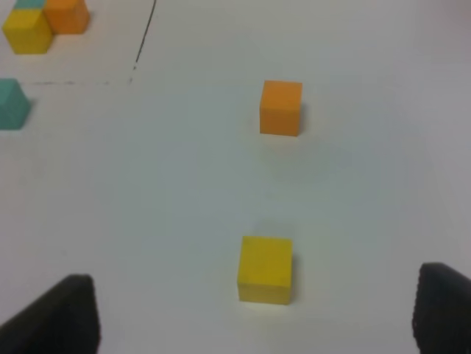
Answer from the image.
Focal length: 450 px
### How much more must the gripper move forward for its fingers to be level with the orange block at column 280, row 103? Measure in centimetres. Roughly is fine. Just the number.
27

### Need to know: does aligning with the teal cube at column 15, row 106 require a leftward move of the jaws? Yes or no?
yes

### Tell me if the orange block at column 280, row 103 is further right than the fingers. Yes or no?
yes

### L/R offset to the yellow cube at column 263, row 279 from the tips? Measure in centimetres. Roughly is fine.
right by 2

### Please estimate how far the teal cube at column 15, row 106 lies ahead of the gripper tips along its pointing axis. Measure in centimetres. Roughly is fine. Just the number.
31

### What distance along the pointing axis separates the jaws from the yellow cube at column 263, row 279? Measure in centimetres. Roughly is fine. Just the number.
14

